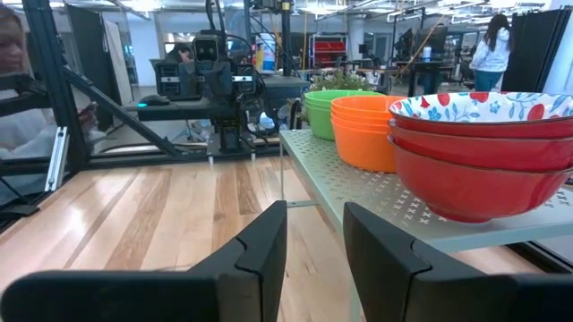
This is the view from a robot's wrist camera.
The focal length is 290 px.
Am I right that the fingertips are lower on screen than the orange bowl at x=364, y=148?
yes

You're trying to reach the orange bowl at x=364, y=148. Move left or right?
right

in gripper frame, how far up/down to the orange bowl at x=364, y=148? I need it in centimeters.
down by 3.8 centimeters

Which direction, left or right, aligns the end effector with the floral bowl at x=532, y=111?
right

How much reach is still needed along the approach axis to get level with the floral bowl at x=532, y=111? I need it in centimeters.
13.0 centimeters

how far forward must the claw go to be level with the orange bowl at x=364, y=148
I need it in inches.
7.8 inches

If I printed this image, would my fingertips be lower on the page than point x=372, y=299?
no

